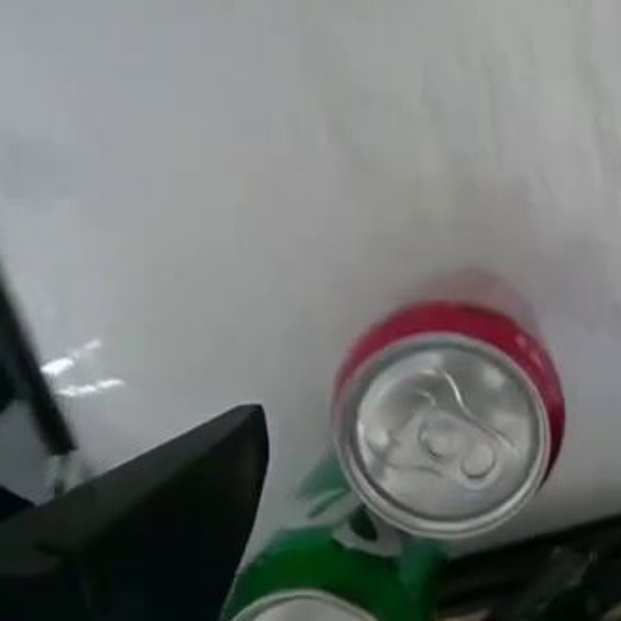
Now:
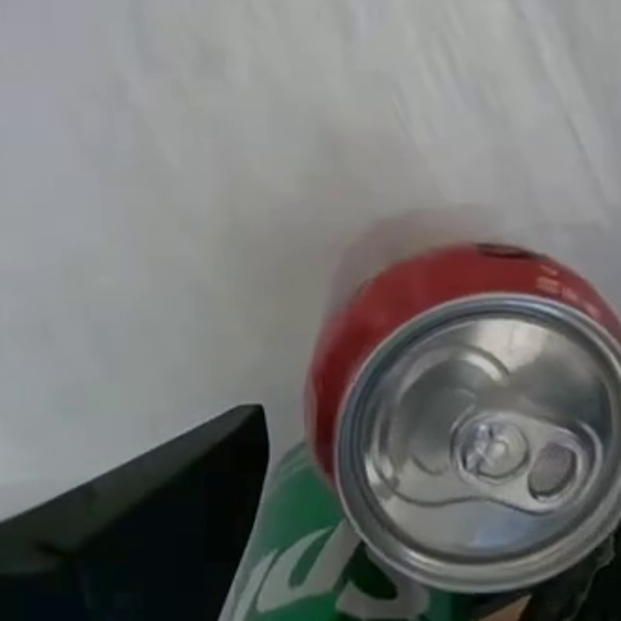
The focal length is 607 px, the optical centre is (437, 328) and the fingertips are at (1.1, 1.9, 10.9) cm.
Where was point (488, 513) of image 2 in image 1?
[435, 482]
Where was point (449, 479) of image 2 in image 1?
[409, 451]
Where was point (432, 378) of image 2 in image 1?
[410, 384]
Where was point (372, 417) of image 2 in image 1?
[370, 402]
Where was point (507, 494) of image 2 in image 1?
[447, 471]
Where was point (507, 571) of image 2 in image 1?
[441, 526]
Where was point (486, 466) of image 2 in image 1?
[434, 448]
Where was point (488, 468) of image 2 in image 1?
[435, 449]
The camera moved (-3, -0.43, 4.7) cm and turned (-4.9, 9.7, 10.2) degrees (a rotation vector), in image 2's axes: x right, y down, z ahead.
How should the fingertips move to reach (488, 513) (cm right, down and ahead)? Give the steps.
Same point in image 1: (435, 482)
Lens distortion: small
Corrected for the turn = (435, 482) rotated by (4.9, -9.7, -10.2) degrees = (355, 436)
Parallax in x = 355 - 488 = -133 px
Pixels from centre = 355 - 437 = -82 px
Depth = (focal length × move right - pixels from centre × move ahead) / parallax = (607 × (-3) - (-82) × 4.7) / (-133) = (-1821 - (-385.4)) / (-133) = -1435.6 / (-133) = 10.8 cm
Right of the camera = (x - centre x) × depth / focal length = (488 - 437) × 10.8 / 607 = 0.9 cm
Down from the camera = (y - centre y) × depth / focal length = (513 - 328) × 10.8 / 607 = 3.3 cm
Offset = (right, down, depth) - fingertips = (0.9, 3.3, 10.8) - (1.1, 1.9, 10.9) = (-0.2, 1.4, -0.1) cm
Between the fingers? maybe
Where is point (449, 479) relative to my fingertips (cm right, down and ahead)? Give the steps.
Same point in image 1: (409, 451)
Lens distortion: small
Corrected for the turn = (409, 451) rotated by (4.9, -9.7, -10.2) degrees = (324, 412)
Parallax in x = 324 - 449 = -125 px
Pixels from centre = 324 - 437 = -113 px
Depth = (focal length × move right - pixels from centre × move ahead) / parallax = (607 × (-3) - (-113) × 4.7) / (-125) = (-1821 - (-531.1)) / (-125) = -1289.9 / (-125) = 10.3 cm
Right of the camera = (x - centre x) × depth / focal length = (449 - 437) × 10.3 / 607 = 0.2 cm
Down from the camera = (y - centre y) × depth / focal length = (479 - 328) × 10.3 / 607 = 2.6 cm
Offset = (right, down, depth) - fingertips = (0.2, 2.6, 10.3) - (1.1, 1.9, 10.9) = (-0.9, 0.7, -0.6) cm
Between the fingers? yes
